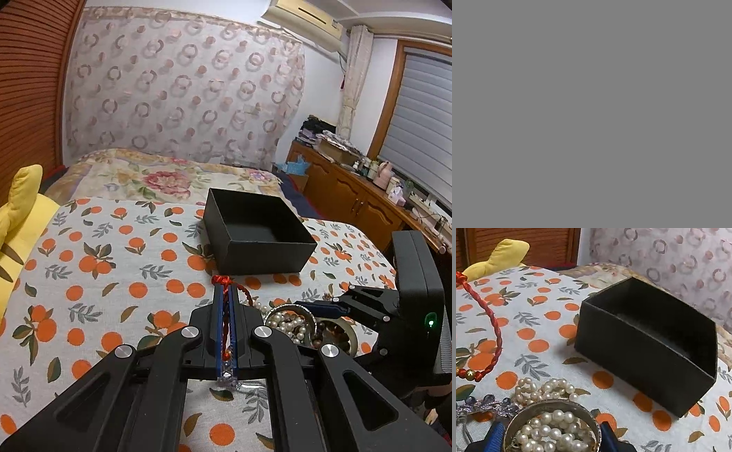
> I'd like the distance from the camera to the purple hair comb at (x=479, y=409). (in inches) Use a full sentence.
The purple hair comb at (x=479, y=409) lies at roughly 4.6 inches from the camera.
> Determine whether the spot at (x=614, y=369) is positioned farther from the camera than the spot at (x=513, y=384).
Yes
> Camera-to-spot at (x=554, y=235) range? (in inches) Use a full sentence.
The camera sees the spot at (x=554, y=235) at a depth of 40.4 inches.
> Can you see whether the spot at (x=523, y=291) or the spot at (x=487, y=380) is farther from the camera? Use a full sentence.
Depth comparison of the spot at (x=523, y=291) and the spot at (x=487, y=380): the farther is the spot at (x=523, y=291).
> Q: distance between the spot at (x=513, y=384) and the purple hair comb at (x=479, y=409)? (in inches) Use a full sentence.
The vector from the spot at (x=513, y=384) to the purple hair comb at (x=479, y=409) has a length of 1.5 inches.
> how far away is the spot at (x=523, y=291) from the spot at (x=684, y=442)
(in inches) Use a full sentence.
The 3D distance between the spot at (x=684, y=442) and the spot at (x=523, y=291) comes to 11.6 inches.
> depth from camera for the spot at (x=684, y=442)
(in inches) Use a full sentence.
From the look of it, the spot at (x=684, y=442) is 5.6 inches from the camera.
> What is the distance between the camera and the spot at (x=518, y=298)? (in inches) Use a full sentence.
In this image, the depth of the spot at (x=518, y=298) is roughly 10.6 inches.
